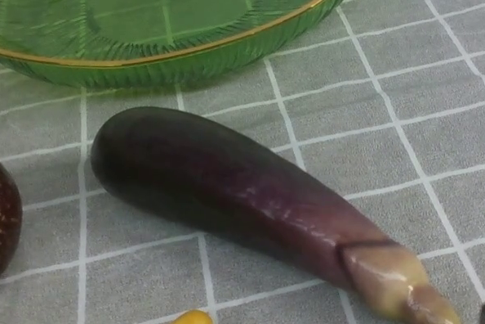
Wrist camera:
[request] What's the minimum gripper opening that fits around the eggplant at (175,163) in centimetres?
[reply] Roughly 3.3 cm
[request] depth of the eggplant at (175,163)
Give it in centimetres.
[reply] Roughly 28.2 cm
